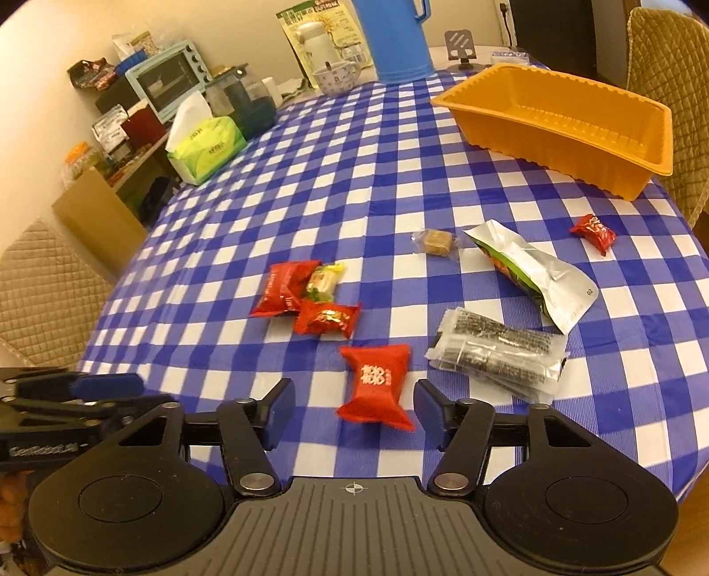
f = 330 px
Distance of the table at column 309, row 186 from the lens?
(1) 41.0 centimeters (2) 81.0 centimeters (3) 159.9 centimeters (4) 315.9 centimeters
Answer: (1) 41.0 centimeters
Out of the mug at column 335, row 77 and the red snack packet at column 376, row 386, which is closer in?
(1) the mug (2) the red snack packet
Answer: (2) the red snack packet
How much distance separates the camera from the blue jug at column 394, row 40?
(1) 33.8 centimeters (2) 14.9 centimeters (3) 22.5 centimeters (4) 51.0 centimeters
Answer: (4) 51.0 centimeters
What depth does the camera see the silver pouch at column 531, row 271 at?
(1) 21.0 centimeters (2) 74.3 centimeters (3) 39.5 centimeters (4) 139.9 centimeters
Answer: (1) 21.0 centimeters
